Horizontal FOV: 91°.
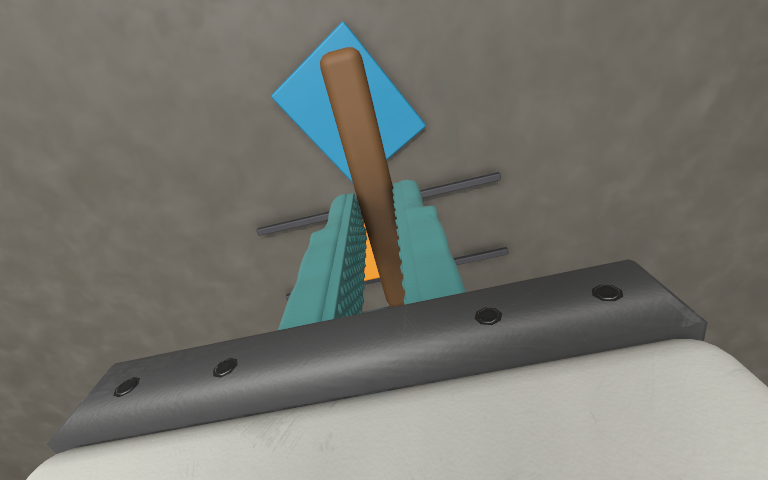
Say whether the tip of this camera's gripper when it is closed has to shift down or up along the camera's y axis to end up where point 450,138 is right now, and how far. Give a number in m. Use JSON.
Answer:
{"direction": "up", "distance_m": 0.115}

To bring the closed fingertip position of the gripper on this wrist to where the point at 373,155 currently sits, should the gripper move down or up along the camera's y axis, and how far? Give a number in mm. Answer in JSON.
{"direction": "up", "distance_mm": 23}

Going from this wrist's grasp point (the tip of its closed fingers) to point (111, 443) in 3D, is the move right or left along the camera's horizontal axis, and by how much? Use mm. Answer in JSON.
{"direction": "left", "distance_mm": 43}

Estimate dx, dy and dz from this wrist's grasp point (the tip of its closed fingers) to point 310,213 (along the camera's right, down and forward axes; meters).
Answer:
(-0.100, -0.022, 0.343)

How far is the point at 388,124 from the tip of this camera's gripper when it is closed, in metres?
0.309

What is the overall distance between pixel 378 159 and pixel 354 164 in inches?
0.44

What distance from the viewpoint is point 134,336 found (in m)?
0.624

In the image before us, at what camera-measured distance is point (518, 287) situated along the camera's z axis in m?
0.073

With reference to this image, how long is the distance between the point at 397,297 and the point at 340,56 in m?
0.119

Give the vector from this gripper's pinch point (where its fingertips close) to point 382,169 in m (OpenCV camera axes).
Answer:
(0.002, -0.018, -0.012)

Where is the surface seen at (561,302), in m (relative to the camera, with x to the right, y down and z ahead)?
(0.031, 0.011, 0.067)

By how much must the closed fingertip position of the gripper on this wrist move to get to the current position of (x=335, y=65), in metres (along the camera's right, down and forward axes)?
(-0.017, -0.056, -0.031)

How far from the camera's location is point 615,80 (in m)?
0.456

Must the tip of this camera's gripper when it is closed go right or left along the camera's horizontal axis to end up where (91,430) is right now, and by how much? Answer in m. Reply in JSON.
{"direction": "left", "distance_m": 0.049}

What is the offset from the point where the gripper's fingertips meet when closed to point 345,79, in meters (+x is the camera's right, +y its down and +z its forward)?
(-0.014, -0.052, -0.029)

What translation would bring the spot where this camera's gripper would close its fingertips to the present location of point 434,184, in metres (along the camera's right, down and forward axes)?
(0.070, -0.060, 0.327)

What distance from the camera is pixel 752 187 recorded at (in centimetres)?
52.3

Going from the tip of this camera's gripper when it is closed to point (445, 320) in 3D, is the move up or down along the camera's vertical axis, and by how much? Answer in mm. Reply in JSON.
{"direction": "down", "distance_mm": 29}

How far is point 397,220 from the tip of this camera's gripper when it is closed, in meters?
0.046
